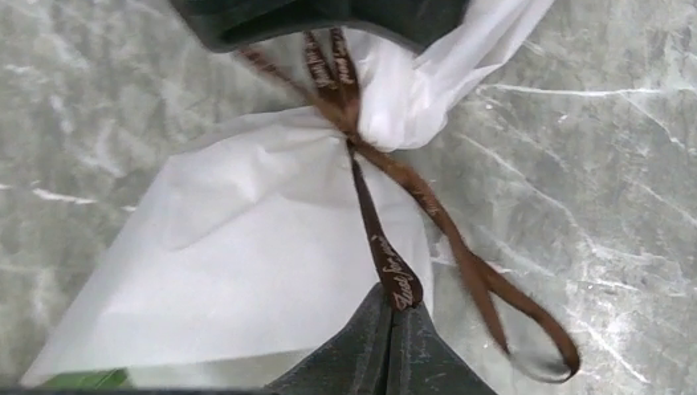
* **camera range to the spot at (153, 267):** 252 mm
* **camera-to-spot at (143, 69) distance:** 269 mm
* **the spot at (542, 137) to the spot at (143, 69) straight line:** 178 mm
